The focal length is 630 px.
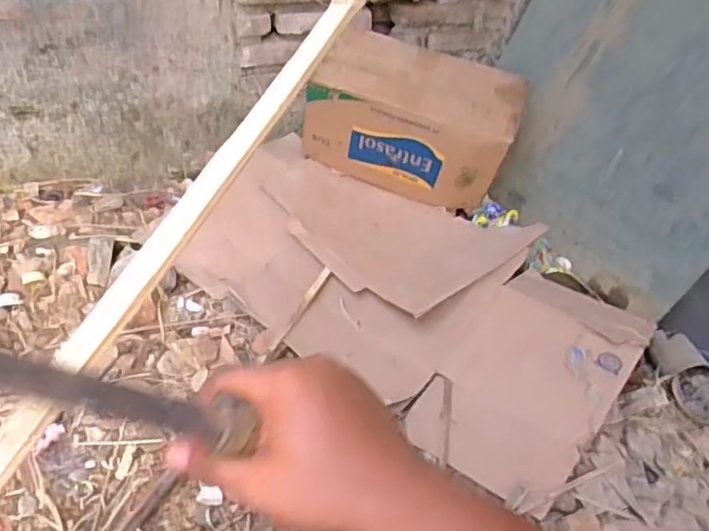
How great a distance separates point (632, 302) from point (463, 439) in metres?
0.446

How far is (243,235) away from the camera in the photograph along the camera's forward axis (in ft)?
4.028

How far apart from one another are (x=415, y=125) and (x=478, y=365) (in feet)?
1.569

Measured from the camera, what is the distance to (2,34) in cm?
121.7

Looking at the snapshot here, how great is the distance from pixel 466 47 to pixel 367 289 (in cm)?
73.6

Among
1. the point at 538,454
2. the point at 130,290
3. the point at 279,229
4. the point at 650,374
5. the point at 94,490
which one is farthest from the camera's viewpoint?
the point at 279,229

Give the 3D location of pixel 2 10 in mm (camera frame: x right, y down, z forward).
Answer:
(-690, -500, 1193)

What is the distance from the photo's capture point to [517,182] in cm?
141.4

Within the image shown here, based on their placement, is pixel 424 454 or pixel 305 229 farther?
pixel 305 229

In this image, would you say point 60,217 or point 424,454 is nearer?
point 424,454

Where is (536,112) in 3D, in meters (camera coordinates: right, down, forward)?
(0.389, -0.331, 1.383)

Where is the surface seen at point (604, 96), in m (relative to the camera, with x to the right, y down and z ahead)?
(0.479, -0.326, 1.243)

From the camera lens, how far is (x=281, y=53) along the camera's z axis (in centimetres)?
140.9

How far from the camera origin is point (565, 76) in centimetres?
131.9

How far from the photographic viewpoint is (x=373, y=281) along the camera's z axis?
3.866 ft

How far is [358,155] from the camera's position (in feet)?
4.350

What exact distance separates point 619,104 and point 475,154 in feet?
0.907

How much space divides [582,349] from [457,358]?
203 millimetres

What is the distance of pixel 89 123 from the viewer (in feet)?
4.472

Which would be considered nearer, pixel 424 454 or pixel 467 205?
pixel 424 454

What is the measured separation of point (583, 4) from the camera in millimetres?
1271

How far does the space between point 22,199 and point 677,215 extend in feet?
4.273

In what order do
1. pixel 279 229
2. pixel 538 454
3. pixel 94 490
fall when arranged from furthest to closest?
pixel 279 229 → pixel 538 454 → pixel 94 490
